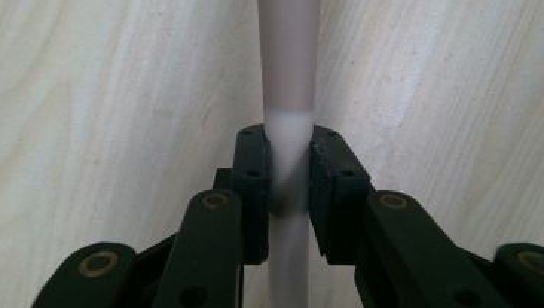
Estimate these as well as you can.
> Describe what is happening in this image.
A black two-fingered gripper is positioned around a pale object, with one finger on each side of it. The object has a darker, pinkish-grey upper part and a whiter section below. Behind it is a light surface with a wood-grain pattern.
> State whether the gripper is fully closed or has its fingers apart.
Fingers apart, on either side of an object
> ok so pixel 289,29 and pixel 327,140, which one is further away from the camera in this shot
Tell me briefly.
Pixel 327,140, it's more distant.
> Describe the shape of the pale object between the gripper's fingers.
Long, straight and narrow, like a rod
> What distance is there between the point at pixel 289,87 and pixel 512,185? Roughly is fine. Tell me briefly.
~11 cm
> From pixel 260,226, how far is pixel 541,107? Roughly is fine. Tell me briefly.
~13 cm
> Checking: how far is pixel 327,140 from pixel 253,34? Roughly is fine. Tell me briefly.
It comes to 6 cm.
